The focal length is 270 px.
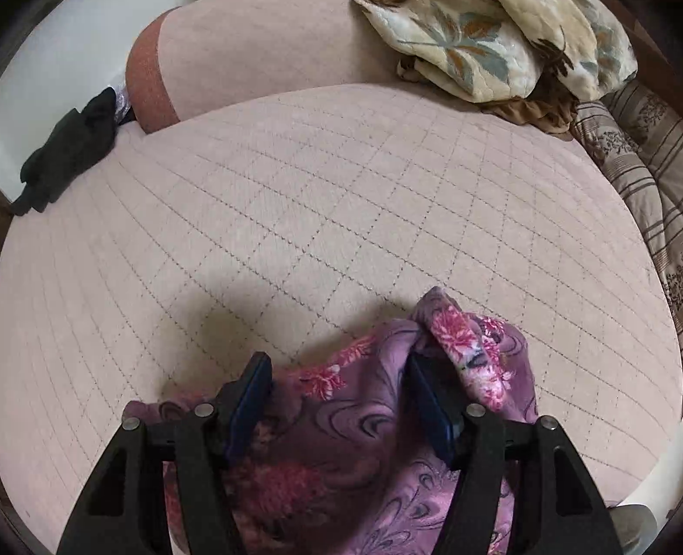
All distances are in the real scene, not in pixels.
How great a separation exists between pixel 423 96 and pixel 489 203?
8.30 inches

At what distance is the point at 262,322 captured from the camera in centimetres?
15.3

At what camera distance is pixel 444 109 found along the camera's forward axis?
27.8cm

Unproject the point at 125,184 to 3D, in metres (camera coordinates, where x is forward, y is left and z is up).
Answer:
(0.236, 0.268, 0.119)

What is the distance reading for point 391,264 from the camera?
174mm

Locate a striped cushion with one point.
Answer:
(644,159)

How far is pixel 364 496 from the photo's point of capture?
0.242 feet

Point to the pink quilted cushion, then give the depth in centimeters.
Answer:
(296, 203), 20.1 centimeters

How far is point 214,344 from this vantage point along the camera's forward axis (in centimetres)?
14.7

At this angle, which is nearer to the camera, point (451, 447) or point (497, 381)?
point (451, 447)

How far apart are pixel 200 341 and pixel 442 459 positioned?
14.8 centimetres

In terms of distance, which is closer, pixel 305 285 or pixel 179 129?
pixel 305 285

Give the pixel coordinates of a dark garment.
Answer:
(68, 155)

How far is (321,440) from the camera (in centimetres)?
9.0

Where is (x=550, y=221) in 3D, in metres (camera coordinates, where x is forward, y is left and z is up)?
(0.192, -0.200, 0.055)

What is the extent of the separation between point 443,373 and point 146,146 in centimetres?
44.2

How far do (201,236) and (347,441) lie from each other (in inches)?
7.07

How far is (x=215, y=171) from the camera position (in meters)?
0.227

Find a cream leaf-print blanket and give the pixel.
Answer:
[493,39]

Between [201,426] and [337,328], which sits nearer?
[201,426]

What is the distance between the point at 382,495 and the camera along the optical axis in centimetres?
7.2
